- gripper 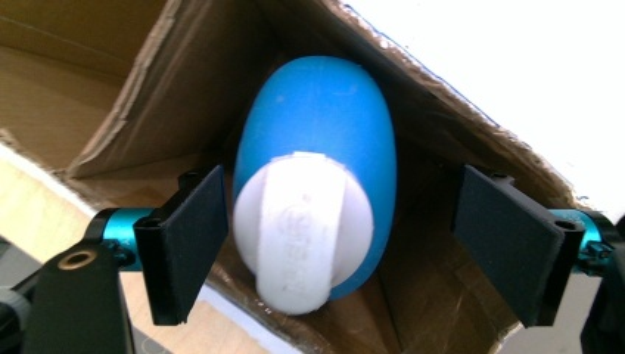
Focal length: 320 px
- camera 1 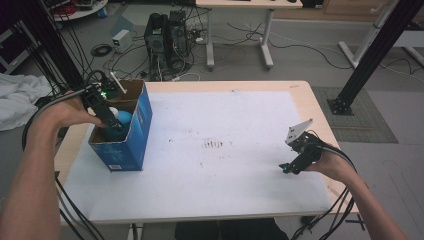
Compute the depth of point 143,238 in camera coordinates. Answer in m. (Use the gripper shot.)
0.065 m from the camera.
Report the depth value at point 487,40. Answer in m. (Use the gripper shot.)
Roughly 0.241 m.
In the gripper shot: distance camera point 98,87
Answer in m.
Approximately 0.195 m.
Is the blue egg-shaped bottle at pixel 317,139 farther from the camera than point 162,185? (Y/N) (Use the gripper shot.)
N.
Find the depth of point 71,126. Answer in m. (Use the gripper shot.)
Depth: 0.137 m.
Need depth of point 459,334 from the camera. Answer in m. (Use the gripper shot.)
About 0.138 m.
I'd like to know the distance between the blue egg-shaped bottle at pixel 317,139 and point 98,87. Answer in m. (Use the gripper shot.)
About 0.171 m, straight-line.
